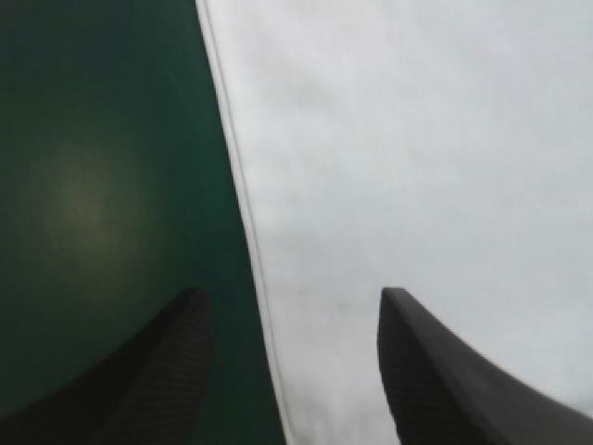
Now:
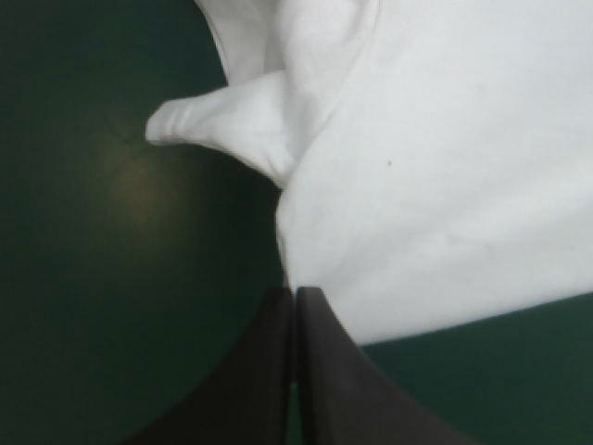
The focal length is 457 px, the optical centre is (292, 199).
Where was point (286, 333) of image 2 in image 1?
on the gripper
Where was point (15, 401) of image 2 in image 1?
out of view
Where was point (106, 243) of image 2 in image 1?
out of view
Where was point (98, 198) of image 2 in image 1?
out of view
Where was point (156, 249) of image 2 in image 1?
out of view
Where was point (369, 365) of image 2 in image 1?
on the gripper
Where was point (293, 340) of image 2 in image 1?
on the gripper
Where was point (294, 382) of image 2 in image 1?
on the gripper
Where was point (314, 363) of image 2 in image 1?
on the gripper
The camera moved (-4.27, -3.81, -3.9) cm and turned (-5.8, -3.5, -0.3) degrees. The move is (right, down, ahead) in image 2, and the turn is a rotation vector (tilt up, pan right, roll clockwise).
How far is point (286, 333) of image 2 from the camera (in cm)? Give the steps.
Match in image 1: it moves with the camera, so can't triangulate
Estimated depth ≈ 9.5 cm
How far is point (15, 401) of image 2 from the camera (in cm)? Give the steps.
Match in image 1: out of view, so can't triangulate
Estimated depth ≈ 24.0 cm
